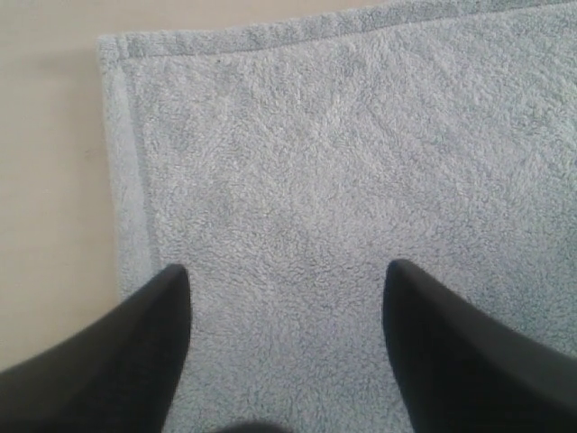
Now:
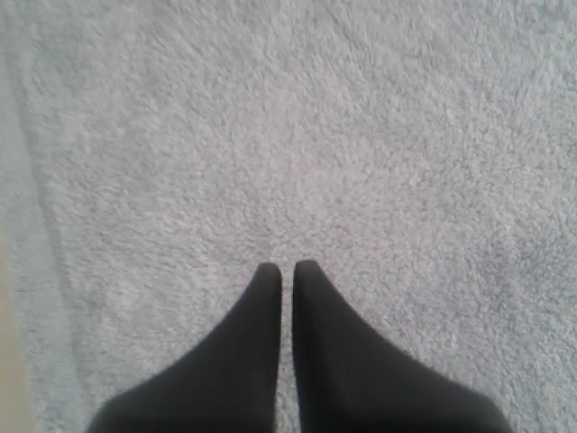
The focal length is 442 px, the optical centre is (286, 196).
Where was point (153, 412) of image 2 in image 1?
on the gripper
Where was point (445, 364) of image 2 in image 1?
hidden
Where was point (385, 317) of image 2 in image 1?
hidden
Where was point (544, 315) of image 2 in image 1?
hidden
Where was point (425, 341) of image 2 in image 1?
hidden
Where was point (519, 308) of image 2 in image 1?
hidden
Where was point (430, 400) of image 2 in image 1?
on the gripper
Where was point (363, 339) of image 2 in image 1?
on the gripper
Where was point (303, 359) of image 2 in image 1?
on the gripper
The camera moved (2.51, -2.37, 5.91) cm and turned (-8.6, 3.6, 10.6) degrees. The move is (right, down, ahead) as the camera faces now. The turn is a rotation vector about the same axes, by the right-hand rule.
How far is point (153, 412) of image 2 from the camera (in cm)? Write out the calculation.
Match in image 1: it moves with the camera, so can't triangulate
Estimated depth ~ 5.2 cm
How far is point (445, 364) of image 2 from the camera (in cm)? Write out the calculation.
Match in image 1: hidden, so can't triangulate
Estimated depth ~ 19.0 cm
